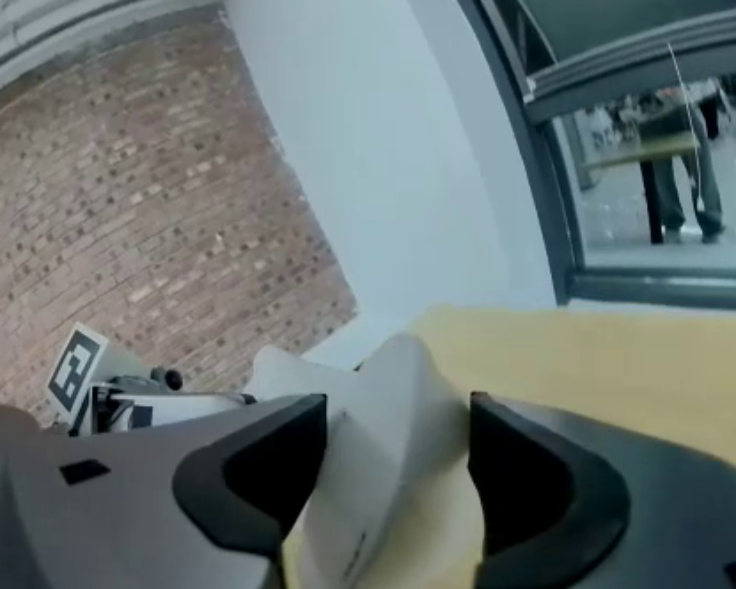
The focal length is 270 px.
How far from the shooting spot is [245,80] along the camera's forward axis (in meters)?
1.19

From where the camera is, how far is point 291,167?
1410 mm

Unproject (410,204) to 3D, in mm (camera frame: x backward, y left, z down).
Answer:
(-822, -135, -287)

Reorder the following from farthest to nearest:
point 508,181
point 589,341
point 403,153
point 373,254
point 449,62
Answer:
point 373,254, point 403,153, point 508,181, point 449,62, point 589,341

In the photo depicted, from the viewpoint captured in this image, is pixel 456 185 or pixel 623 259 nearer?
pixel 456 185

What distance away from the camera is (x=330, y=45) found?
0.66 meters

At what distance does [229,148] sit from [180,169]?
11.00 inches

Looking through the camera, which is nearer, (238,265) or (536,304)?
(536,304)

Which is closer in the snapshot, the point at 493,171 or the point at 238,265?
the point at 493,171

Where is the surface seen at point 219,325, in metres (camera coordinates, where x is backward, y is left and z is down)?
(-1.351, 0.784, 0.173)

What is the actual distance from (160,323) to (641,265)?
207.8cm

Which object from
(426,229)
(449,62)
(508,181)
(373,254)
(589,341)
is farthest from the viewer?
(373,254)

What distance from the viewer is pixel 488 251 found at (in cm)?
67.2

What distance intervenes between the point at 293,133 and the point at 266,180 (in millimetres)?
305

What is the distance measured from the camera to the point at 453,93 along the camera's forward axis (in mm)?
496

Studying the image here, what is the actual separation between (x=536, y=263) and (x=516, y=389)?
0.60 m

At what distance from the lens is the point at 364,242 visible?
1.21m

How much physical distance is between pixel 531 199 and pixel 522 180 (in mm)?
72

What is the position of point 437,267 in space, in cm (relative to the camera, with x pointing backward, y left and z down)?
(-88.9, -23.5, -9.2)

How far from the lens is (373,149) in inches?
31.77

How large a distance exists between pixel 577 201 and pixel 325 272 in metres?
1.33

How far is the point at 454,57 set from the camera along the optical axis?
49.0cm

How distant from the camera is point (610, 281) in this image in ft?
2.29
